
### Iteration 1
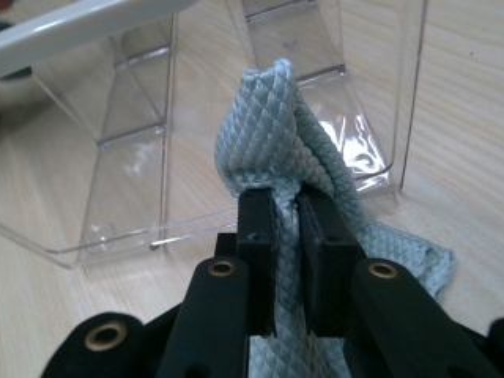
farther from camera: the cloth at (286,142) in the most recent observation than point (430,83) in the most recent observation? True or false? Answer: False
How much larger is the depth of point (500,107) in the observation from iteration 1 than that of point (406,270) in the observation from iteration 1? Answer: Close to 8.0 cm.

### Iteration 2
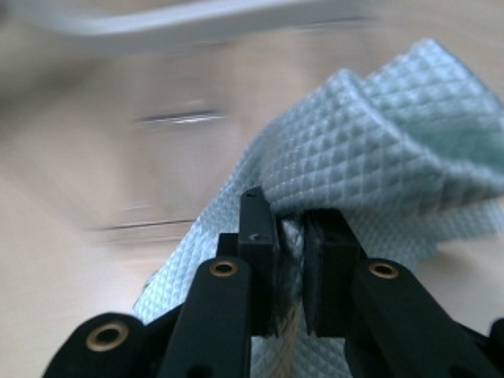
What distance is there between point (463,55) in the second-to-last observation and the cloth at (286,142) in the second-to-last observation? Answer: Estimated: 13.4 cm.
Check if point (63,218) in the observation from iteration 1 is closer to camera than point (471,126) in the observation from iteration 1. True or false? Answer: False
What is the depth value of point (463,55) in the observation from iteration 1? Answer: 17.0 cm or so.
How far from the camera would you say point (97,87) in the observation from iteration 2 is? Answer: 23.8 cm or so.
